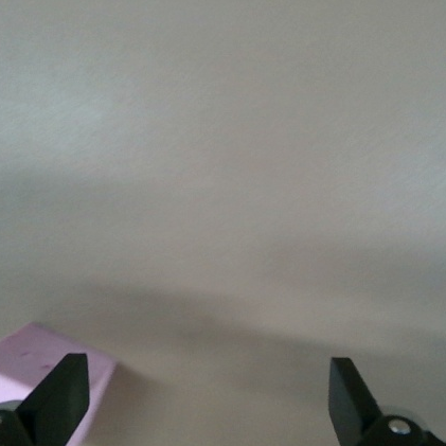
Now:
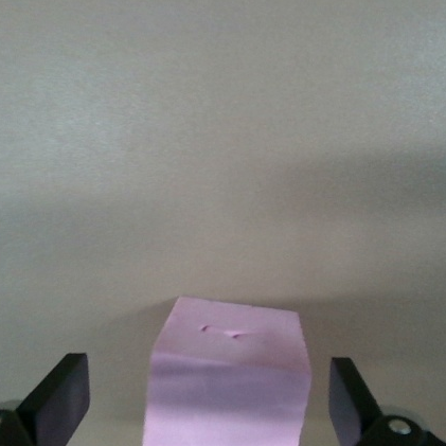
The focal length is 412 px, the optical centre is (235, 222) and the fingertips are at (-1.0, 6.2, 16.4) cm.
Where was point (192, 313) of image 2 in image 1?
[28, 338]
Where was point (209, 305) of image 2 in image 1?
[47, 336]
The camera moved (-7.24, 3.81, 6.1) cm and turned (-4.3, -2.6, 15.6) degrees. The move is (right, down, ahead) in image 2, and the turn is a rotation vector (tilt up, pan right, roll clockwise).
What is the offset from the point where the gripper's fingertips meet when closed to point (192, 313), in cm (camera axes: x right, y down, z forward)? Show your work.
In image 1: (28, 338)
Lens distortion: small
Corrected for the turn = (28, 338) rotated by (4.3, 2.6, -15.6) degrees = (88, 350)
Disparity in x = 88 - 192 = -104 px
Pixels from centre = 88 - 235 = -147 px
Depth = (focal length * move right - pixels from centre * move ahead) / disparity = (412 * (-7.24) - (-147) * 6.1) / (-104) = (-2982.88 - (-896.7)) / (-104) = -2086.18 / (-104) = 20.1 cm
Right of the camera = (x - centre x) * depth / focal length = (192 - 235) * 20.1 / 412 = -2.1 cm
Down from the camera = (y - centre y) * depth / focal length = (313 - 222) * 20.1 / 412 = 4.4 cm
Offset = (right, down, depth) - fingertips = (-2.1, 4.4, 20.1) - (-1.0, 6.2, 16.4) = (-1.1, -1.8, 3.7) cm
Between the fingers? no
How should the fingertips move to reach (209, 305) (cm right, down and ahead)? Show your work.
In image 1: (47, 336)
Lens distortion: small
Corrected for the turn = (47, 336) rotated by (4.3, 2.6, -15.6) degrees = (104, 344)
Disparity in x = 104 - 209 = -105 px
Pixels from centre = 104 - 235 = -131 px
Depth = (focal length * move right - pixels from centre * move ahead) / disparity = (412 * (-7.24) - (-131) * 6.1) / (-105) = (-2982.88 - (-799.1)) / (-105) = -2183.78 / (-105) = 20.8 cm
Right of the camera = (x - centre x) * depth / focal length = (209 - 235) * 20.8 / 412 = -1.3 cm
Down from the camera = (y - centre y) * depth / focal length = (305 - 222) * 20.8 / 412 = 4.2 cm
Offset = (right, down, depth) - fingertips = (-1.3, 4.2, 20.8) - (-1.0, 6.2, 16.4) = (-0.3, -2.0, 4.4) cm
Between the fingers? no
